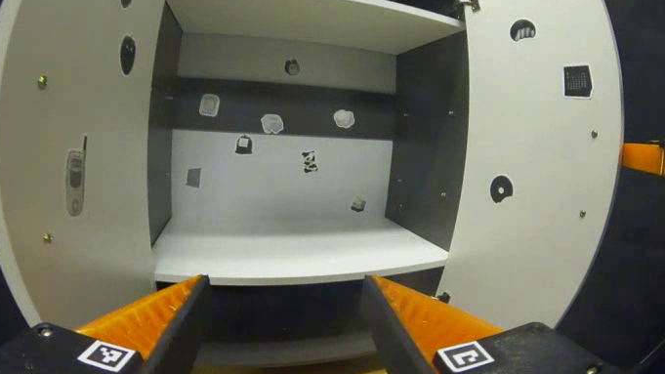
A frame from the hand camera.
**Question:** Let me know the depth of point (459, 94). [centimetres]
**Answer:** approx. 47.5 cm

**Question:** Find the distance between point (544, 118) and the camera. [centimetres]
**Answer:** approx. 31.5 cm

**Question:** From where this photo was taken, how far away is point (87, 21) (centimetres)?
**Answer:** approx. 12.2 cm

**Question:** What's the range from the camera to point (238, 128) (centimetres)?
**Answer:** approx. 59.5 cm

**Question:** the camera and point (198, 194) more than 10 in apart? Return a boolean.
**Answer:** true

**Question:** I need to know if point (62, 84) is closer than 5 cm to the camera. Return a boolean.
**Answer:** false

